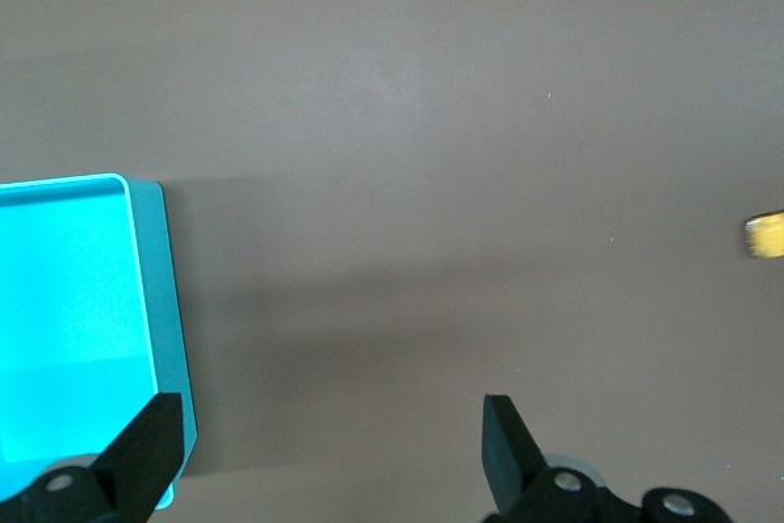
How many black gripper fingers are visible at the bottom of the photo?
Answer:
Two gripper fingers
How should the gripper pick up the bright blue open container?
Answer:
Grip one of its side walls firmly and keep it level while lifting.
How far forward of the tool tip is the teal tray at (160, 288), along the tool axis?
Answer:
~0.337 meters
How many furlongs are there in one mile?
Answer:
Eight furlongs
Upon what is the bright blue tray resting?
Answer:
A plain grey surface
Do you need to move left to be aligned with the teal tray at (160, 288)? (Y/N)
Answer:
Y
